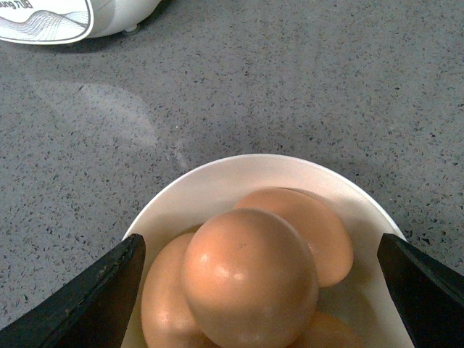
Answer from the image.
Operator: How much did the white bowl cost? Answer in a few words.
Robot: I can't tell from the photo.
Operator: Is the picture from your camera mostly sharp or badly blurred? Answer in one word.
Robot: Sharp
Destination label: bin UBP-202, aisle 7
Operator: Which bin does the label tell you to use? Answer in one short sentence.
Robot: The label says to use bin UBP-202.
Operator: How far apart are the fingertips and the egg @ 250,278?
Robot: 0.027 m.
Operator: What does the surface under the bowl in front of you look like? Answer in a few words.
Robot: A grey, speckled countertop.
